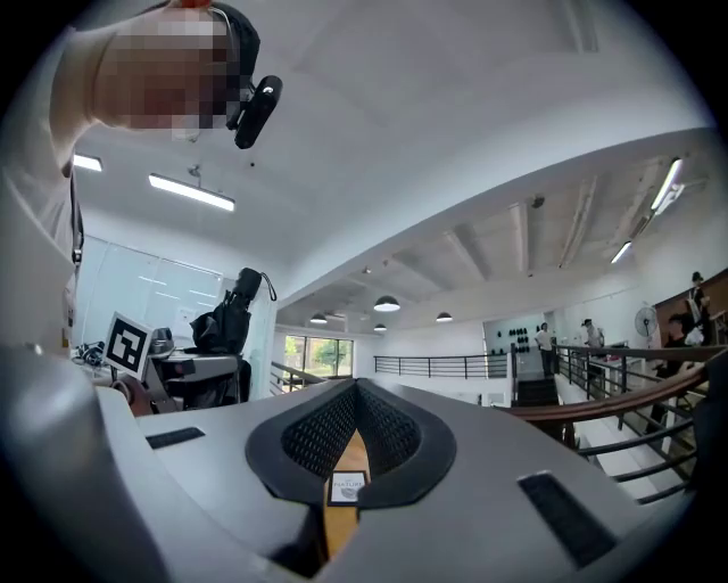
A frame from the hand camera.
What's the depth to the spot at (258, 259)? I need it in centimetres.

298.4cm

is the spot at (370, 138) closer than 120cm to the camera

no

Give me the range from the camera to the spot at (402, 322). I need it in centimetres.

780.4cm

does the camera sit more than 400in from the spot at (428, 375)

no

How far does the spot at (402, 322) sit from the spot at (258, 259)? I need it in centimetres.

645.8cm

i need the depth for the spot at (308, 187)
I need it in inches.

100.1in

